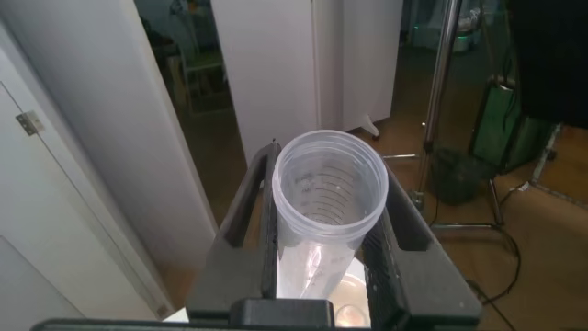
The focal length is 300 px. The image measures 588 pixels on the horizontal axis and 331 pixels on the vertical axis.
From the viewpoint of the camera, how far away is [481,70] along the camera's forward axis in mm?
2644

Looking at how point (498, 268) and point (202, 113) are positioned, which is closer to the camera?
point (498, 268)

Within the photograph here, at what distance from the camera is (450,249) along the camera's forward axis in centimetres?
123.8

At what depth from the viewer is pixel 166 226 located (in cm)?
112.2

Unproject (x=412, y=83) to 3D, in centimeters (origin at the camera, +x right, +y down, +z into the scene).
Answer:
(103.5, -73.0, 253.5)

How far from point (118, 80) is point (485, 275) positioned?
1414 mm

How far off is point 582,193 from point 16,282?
2201 millimetres

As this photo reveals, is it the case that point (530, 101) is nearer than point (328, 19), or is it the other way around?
point (530, 101)

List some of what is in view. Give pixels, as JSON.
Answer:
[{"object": "clear tube", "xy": [326, 216]}]

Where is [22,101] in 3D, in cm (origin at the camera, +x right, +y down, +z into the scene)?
(-51.2, -12.8, 56.1)

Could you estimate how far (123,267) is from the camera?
2.757 feet

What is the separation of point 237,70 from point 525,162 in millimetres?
1618

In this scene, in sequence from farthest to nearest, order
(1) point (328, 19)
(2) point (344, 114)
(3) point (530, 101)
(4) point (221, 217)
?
(2) point (344, 114), (4) point (221, 217), (1) point (328, 19), (3) point (530, 101)

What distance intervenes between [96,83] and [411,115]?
1941mm

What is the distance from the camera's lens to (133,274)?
2.876 feet

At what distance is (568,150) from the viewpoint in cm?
139.5

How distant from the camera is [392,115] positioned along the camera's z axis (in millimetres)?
2150

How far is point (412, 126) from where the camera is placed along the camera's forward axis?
2019mm
